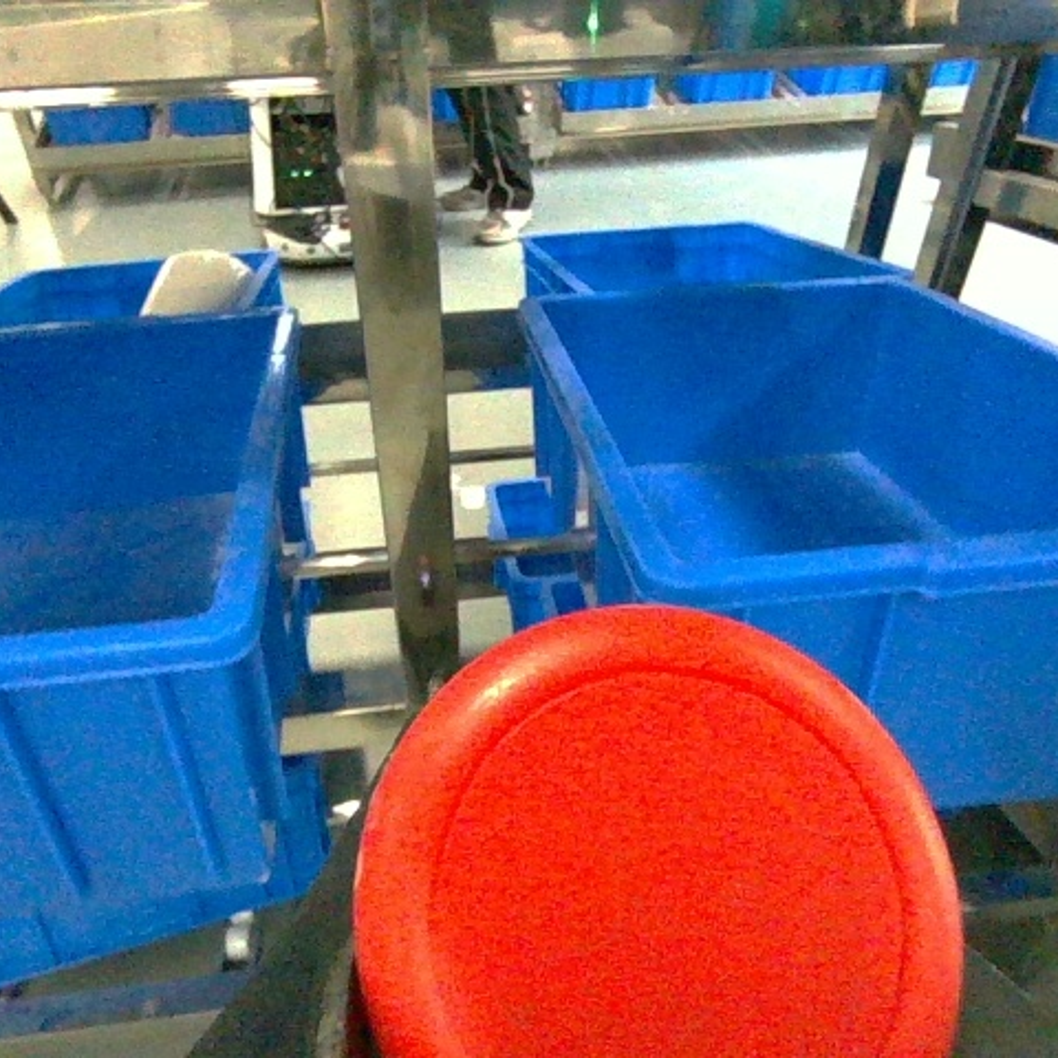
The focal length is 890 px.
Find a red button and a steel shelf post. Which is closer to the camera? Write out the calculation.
Red button: at (660, 847), depth ≈ 6.4 cm
Steel shelf post: at (395, 331), depth ≈ 43.4 cm
Compare the depths: 6.4 < 43.4
Answer: red button
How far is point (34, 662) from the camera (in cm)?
34.4
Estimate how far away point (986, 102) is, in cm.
105.9
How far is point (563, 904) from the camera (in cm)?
6.3
